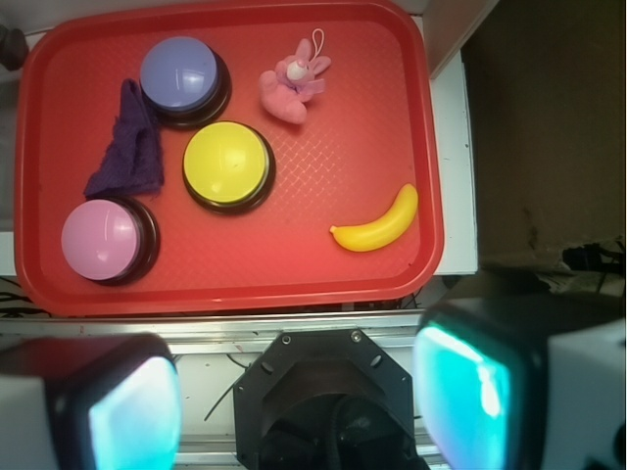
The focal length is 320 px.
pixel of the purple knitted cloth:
column 129, row 150
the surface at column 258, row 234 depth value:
0.31 meters
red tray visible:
Yep
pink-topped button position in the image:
column 103, row 239
